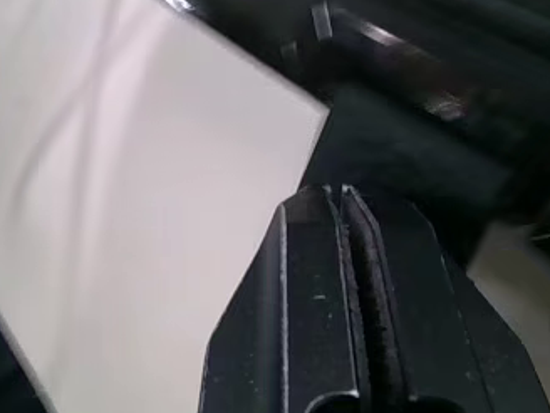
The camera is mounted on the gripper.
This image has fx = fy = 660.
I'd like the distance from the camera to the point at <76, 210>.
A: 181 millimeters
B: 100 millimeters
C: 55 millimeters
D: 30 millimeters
A: 181 millimeters
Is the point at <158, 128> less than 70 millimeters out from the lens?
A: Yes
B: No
B: No
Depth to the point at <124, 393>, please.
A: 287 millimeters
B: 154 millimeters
B: 154 millimeters
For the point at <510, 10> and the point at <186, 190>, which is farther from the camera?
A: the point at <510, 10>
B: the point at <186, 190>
B: the point at <186, 190>
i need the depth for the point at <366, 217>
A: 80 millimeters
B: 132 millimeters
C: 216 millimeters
A: 80 millimeters
